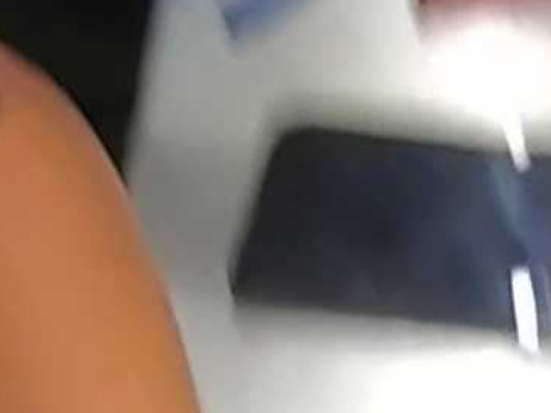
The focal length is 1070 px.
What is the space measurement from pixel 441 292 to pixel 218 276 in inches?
2.99

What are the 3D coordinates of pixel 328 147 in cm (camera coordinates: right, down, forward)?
(1.9, -2.1, 38.4)

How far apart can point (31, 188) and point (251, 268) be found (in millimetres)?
83

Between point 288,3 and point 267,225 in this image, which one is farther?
point 288,3

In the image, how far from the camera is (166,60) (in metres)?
0.426

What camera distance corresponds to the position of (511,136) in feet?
1.231

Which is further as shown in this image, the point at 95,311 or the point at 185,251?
the point at 185,251

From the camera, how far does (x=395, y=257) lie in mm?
362

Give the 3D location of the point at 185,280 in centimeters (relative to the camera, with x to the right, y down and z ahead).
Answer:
(-3.0, 2.5, 36.7)

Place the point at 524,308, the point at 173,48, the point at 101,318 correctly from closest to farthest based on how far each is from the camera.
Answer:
the point at 101,318 → the point at 524,308 → the point at 173,48

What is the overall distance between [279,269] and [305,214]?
0.022 metres

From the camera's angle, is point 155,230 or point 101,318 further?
point 155,230

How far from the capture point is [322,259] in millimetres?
366

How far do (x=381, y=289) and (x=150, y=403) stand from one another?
0.309ft

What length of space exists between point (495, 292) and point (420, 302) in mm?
25

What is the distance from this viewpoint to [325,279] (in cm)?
36.3

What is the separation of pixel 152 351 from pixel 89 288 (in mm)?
26

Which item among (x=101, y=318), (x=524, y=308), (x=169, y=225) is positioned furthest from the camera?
(x=169, y=225)

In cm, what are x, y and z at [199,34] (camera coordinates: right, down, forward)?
(-3.0, -6.9, 43.2)

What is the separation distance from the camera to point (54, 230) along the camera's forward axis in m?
0.320

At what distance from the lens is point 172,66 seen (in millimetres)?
425

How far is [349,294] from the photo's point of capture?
14.13 inches

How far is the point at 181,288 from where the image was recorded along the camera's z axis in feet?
1.202
